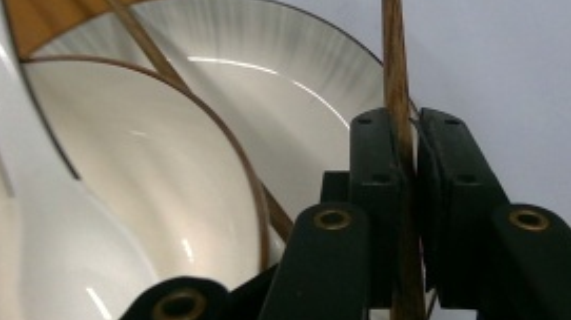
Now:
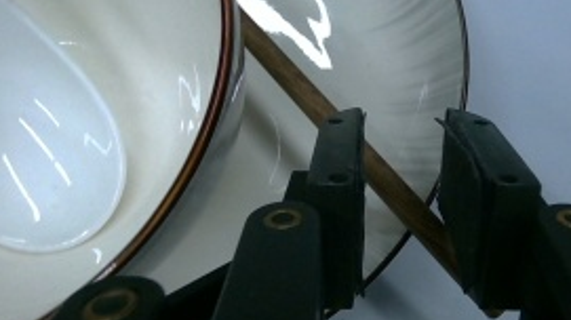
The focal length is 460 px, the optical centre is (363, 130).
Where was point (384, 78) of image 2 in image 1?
hidden
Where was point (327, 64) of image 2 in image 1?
hidden
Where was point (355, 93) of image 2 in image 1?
hidden
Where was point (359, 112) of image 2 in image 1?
on the gripper
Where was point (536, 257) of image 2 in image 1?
on the gripper
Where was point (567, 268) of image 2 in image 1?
on the gripper
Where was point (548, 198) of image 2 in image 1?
out of view
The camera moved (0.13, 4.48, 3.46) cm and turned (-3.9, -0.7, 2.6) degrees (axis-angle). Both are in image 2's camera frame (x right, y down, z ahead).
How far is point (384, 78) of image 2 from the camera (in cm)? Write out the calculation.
Same point in image 1: hidden, so can't triangulate
Estimated depth ≈ 15.3 cm
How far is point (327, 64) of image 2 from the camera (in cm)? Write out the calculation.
Same point in image 1: hidden, so can't triangulate
Estimated depth ≈ 15.6 cm
